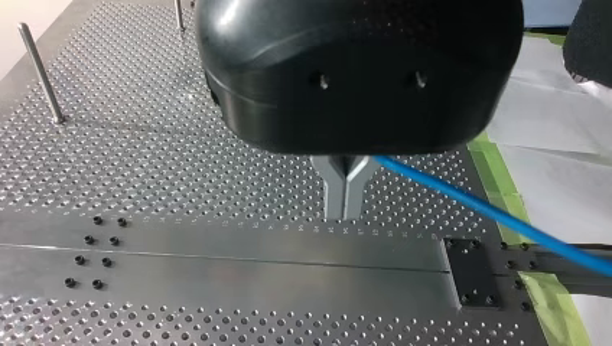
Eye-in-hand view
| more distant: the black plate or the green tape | green tape |
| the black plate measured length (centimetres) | 9.5 |
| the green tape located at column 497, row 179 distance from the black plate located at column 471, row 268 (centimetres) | 19.1 |
